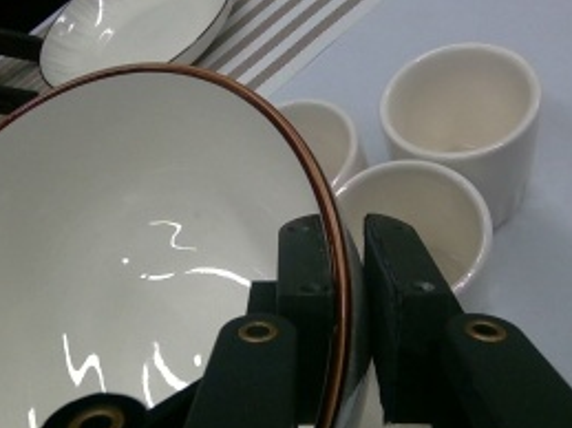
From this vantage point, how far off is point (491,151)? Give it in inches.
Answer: Point (491,151) sits about 7.0 in away.
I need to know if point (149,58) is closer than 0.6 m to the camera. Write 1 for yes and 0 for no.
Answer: 1
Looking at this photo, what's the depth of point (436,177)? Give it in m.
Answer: Approximately 0.181 m.
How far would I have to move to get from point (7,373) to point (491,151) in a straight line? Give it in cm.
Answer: About 19.5 cm apart.
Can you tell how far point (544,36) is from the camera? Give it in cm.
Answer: Maybe 28.2 cm.
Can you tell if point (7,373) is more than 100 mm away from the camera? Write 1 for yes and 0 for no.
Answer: 1
